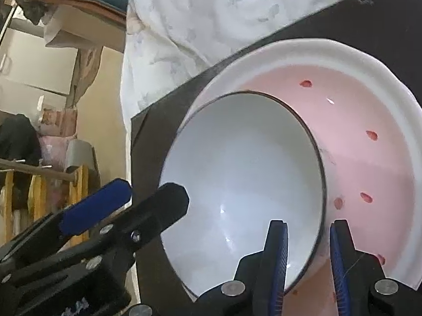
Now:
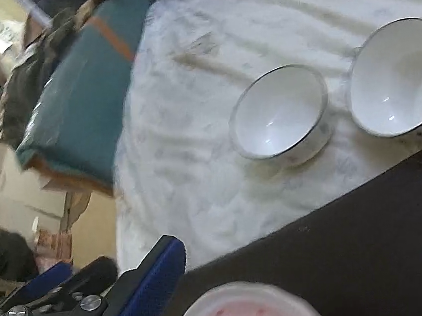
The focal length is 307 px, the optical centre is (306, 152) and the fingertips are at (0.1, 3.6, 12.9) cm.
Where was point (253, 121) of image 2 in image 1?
out of view
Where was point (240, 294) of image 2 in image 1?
[290, 54]
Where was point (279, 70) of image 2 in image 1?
out of view
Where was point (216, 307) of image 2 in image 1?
[257, 71]
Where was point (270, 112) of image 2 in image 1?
out of view
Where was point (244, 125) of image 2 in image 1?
out of view
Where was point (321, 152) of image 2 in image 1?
out of view
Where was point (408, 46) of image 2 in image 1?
out of view
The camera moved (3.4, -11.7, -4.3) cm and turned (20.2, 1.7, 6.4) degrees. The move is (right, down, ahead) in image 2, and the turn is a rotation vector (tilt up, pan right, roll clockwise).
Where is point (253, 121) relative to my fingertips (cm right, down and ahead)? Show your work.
Same point in image 1: out of view, so can't triangulate
Depth by eye ~ 35.1 cm
Right of the camera ~ -6.1 cm
Down from the camera ~ -3.7 cm
Offset = (right, down, depth) - fingertips = (-6.1, -3.7, 35.1) - (0.1, 3.6, 12.9) = (-6.2, -7.3, 22.2) cm
Between the fingers? no
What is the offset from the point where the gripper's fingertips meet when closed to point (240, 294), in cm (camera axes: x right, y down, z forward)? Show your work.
Same point in image 1: (290, 54)
Lens distortion: too large to triangulate
Depth by eye ~ 25.2 cm
Right of the camera ~ -5.9 cm
Down from the camera ~ 12.8 cm
Offset = (right, down, depth) - fingertips = (-5.9, 12.8, 25.2) - (0.1, 3.6, 12.9) = (-6.0, 9.2, 12.3) cm
Between the fingers? no
